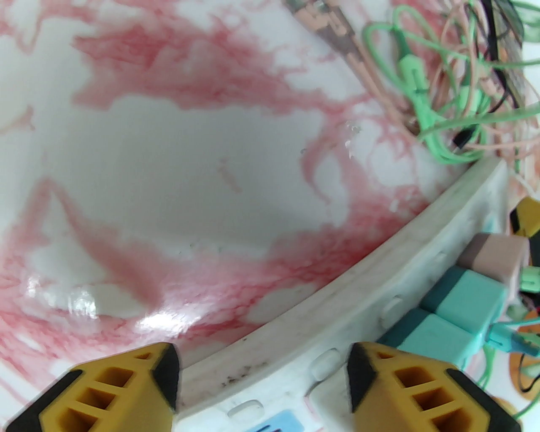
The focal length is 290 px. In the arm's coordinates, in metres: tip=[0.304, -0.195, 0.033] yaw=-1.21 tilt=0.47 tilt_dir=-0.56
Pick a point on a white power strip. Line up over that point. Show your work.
White power strip: at (254, 386)
Going straight down, the gripper lands at: (219, 308)
Error right in the picture ≈ 0.004 m
Error up in the picture ≈ -0.022 m
Picture right, in the arm's axes = (cos(yaw), sin(yaw)) = (cos(-1.21), sin(-1.21)) = (0.353, -0.936)
Picture up, in the arm's axes = (-sin(yaw), cos(yaw)) = (0.936, 0.353)
Move = error right · picture right + error up · picture up = 0.004 · (0.353, -0.936) + (-0.022) · (0.936, 0.353) = (-0.019, -0.012) m
Goal = tip + move = (0.304, -0.195) + (-0.019, -0.012) = (0.285, -0.207) m
Distance to move = √((-0.019)² + (-0.012)²) = 0.022 m
Lined up to begin with (within 0.02 m)? 0.022 ≥ 0.02, so no
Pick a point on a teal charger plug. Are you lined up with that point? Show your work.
Teal charger plug: at (467, 299)
Going straight down, the gripper lands at: (219, 308)
Error right in the picture ≈ 0.119 m
Error up in the picture ≈ -0.003 m
Picture right, in the arm's axes = (cos(yaw), sin(yaw)) = (cos(-1.21), sin(-1.21)) = (0.353, -0.936)
Picture up, in the arm's axes = (-sin(yaw), cos(yaw)) = (0.936, 0.353)
Move = error right · picture right + error up · picture up = 0.119 · (0.353, -0.936) + (-0.003) · (0.936, 0.353) = (0.039, -0.112) m
Goal = tip + move = (0.304, -0.195) + (0.039, -0.112) = (0.343, -0.307) m
Distance to move = √(0.039² + (-0.112)²) = 0.119 m
Lined up (within 0.02 m)? 0.119 ≥ 0.02, so no
